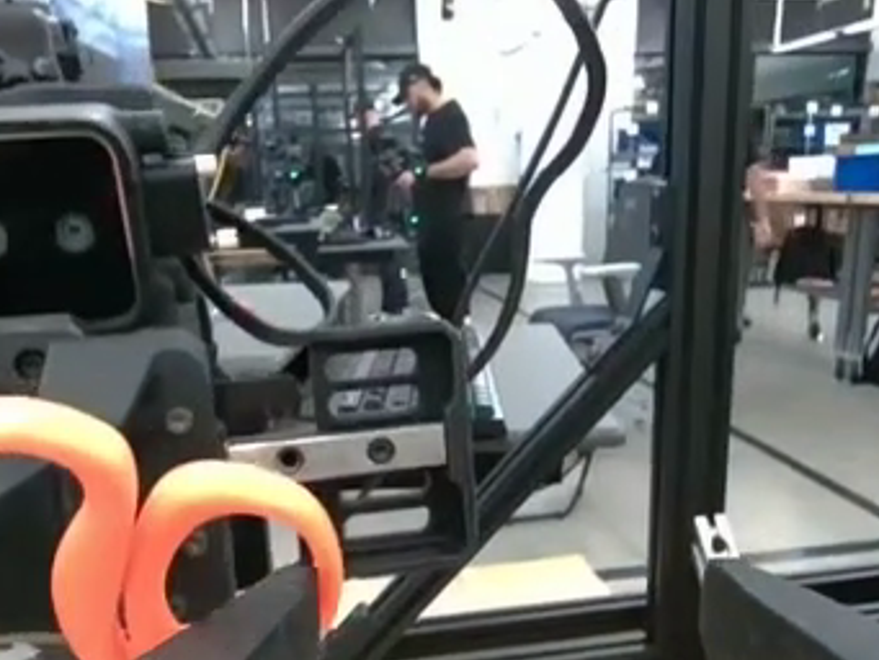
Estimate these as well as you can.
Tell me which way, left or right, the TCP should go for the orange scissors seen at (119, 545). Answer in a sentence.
To grasp the orange scissors seen at (119, 545), the jaws have to slide left.
